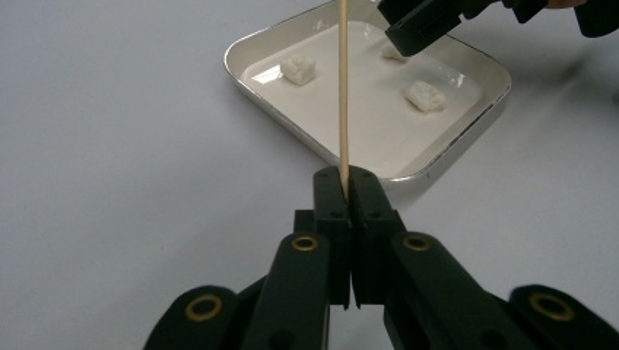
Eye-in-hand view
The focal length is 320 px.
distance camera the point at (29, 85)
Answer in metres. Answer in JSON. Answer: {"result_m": 0.204}
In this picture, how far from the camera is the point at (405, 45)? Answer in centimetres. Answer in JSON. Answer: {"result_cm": 20.0}
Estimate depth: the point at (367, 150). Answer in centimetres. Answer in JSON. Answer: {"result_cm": 18.5}
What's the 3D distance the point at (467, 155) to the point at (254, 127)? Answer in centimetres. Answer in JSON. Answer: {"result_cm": 13.0}
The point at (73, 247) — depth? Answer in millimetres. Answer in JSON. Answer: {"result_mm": 143}
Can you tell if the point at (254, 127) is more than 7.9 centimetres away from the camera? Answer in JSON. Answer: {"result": true}
